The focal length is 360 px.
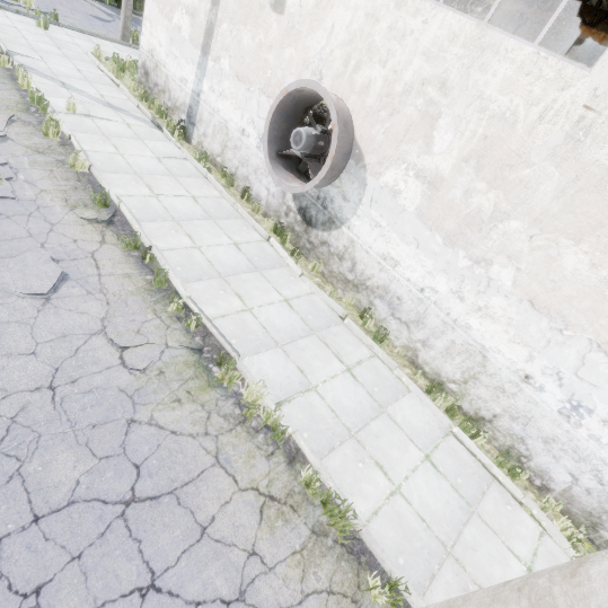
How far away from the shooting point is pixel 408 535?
4.91 meters

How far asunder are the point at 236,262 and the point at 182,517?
5278 millimetres

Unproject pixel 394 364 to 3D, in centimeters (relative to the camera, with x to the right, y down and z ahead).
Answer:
(184, 127, 744)

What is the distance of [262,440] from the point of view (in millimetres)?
5032

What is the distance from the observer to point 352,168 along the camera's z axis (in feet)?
26.3

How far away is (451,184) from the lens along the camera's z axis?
6.73m

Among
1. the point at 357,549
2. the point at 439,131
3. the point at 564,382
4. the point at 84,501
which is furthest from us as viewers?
the point at 439,131

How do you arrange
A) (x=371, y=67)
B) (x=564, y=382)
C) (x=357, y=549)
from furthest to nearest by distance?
(x=371, y=67) > (x=564, y=382) > (x=357, y=549)

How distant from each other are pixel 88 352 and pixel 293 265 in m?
4.94

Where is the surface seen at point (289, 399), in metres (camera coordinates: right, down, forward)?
(-0.25, 1.57, 5.78)

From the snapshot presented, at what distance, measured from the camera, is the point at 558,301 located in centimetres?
595

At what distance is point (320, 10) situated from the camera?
786 cm

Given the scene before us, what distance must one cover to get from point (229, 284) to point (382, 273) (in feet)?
10.9

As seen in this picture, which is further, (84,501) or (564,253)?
(564,253)

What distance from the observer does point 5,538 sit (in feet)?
10.4

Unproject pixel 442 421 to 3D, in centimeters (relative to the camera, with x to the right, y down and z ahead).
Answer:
(263, 225, 688)

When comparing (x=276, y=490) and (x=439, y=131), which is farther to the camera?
(x=439, y=131)

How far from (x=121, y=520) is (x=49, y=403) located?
168 cm

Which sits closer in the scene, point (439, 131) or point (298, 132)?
point (439, 131)

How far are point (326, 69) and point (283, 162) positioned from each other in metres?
2.12

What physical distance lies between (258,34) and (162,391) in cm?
890

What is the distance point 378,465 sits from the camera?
5.57 metres

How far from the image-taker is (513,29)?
18.3m
